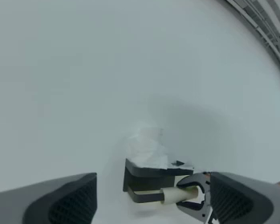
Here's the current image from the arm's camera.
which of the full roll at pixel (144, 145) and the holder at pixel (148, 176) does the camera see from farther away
full roll
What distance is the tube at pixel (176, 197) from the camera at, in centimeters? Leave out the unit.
25
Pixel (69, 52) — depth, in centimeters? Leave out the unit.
31
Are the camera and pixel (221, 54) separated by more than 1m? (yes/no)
No
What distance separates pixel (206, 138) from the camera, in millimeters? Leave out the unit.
410
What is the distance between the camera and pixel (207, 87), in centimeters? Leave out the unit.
45
